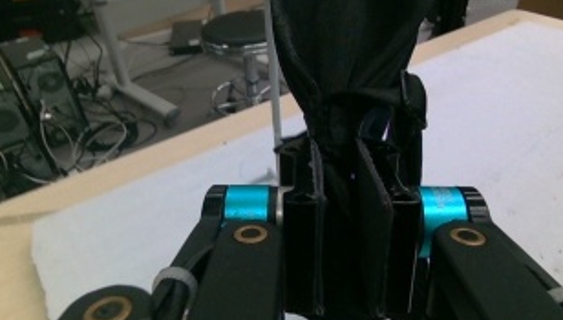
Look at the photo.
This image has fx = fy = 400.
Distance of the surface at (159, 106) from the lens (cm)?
167 centimetres
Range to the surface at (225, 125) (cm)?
48 centimetres
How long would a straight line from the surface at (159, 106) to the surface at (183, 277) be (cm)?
169 centimetres
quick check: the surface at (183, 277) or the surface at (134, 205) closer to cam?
the surface at (183, 277)
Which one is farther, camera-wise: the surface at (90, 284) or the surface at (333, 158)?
the surface at (90, 284)
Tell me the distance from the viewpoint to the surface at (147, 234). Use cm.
33 centimetres
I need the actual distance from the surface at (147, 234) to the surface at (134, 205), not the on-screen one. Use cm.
4 centimetres
